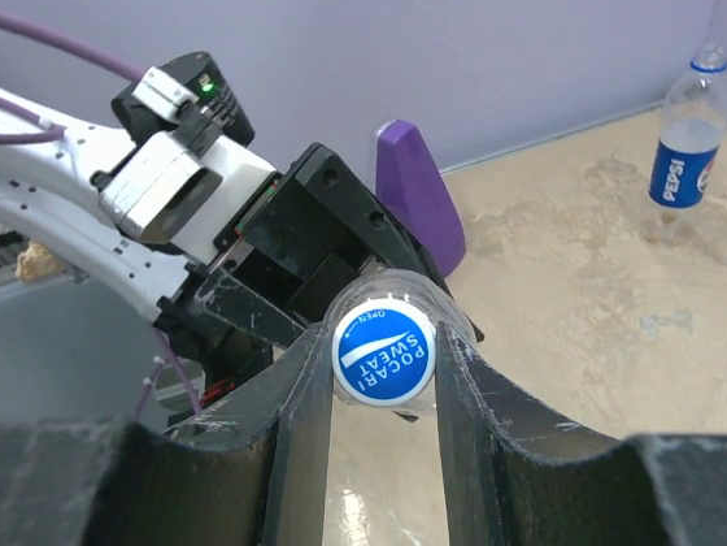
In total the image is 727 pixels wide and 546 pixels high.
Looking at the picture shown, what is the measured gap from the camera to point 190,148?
0.212 metres

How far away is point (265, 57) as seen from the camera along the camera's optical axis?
67.0cm

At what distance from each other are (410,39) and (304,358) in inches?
26.22

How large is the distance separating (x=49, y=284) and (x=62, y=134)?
1.802 feet

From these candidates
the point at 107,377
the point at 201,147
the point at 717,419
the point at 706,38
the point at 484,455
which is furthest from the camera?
the point at 706,38

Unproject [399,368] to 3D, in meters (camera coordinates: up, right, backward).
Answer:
(-0.023, 0.009, -0.124)

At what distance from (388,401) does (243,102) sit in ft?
2.173

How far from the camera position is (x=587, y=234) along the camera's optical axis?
63.4 centimetres

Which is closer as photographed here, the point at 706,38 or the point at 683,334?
the point at 683,334

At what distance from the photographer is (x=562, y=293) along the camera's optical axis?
58.8 centimetres

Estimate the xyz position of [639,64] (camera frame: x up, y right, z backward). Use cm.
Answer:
(32.6, 43.1, -76.9)

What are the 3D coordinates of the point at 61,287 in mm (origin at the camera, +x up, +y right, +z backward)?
(-24, -475, -824)

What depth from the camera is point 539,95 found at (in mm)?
779

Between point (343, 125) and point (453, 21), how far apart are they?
0.685 feet

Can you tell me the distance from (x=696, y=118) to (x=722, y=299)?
0.652 feet

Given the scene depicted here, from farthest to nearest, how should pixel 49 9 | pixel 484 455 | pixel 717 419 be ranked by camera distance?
pixel 49 9
pixel 717 419
pixel 484 455

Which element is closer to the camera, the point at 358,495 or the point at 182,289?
the point at 358,495

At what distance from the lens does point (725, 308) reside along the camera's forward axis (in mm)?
521

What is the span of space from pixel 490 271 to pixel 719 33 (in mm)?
522

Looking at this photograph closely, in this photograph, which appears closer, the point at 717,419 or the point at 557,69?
the point at 717,419

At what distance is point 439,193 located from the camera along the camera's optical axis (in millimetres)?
587

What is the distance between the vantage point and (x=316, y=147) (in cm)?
24.5

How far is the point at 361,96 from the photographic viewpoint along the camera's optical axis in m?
0.731
